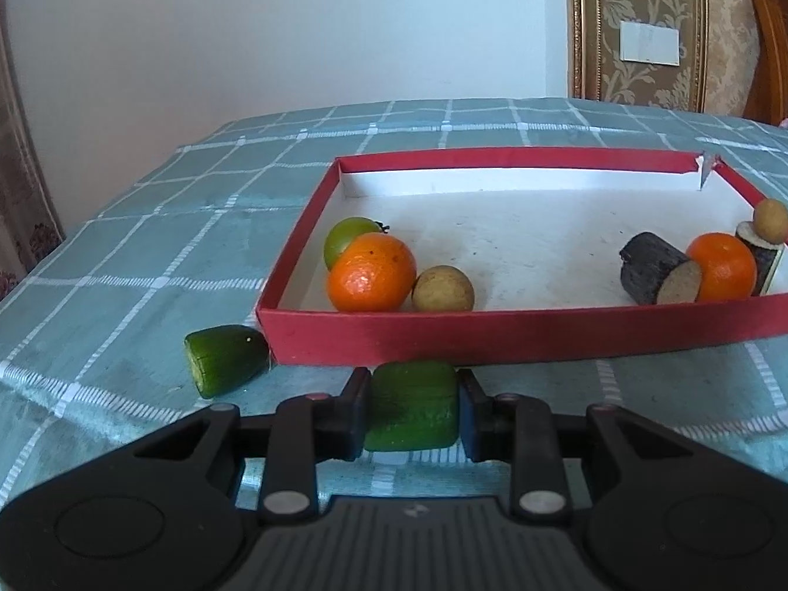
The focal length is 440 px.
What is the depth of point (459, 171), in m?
0.325
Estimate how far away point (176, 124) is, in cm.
77.7
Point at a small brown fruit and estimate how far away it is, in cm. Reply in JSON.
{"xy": [441, 288], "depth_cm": 19.3}
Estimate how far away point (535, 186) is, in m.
0.324
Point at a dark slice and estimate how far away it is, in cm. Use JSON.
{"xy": [659, 274], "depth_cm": 18.4}
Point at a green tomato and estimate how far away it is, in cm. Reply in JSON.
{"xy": [333, 237], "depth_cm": 23.0}
